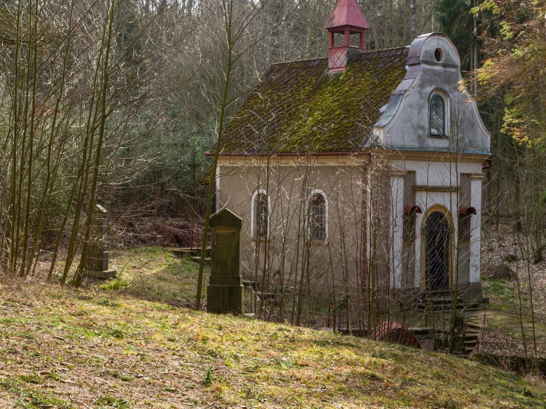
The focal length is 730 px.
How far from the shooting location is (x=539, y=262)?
25.4 meters

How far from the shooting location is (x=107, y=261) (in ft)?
57.9

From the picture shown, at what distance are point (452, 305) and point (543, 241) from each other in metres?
15.8

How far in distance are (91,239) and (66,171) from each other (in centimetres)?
304

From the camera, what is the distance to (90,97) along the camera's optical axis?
14169 millimetres

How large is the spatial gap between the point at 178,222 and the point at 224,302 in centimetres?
1438

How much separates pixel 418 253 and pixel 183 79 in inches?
556

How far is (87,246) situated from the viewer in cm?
1304

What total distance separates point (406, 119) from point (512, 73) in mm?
7525

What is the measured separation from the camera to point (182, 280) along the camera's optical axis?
19491 mm

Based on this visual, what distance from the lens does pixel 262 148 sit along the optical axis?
19.4 meters

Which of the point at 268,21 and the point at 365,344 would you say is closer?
the point at 365,344

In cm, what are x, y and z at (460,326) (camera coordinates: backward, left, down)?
(-1293, -331, 216)

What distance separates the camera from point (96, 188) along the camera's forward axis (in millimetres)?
13953

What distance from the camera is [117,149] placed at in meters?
12.8

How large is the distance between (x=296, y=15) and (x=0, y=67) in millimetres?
20823

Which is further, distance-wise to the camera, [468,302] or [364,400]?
[468,302]

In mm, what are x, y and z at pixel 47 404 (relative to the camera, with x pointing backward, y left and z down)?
(-5213, 1556, 1386)

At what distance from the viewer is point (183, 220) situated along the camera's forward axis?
26.0 metres

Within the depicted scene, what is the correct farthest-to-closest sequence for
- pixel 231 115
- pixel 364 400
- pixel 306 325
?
1. pixel 231 115
2. pixel 306 325
3. pixel 364 400

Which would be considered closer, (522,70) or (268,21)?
(522,70)

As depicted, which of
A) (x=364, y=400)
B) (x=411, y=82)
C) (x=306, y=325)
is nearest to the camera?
(x=364, y=400)

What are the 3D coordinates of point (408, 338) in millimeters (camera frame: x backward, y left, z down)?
(-12389, -2287, 2263)
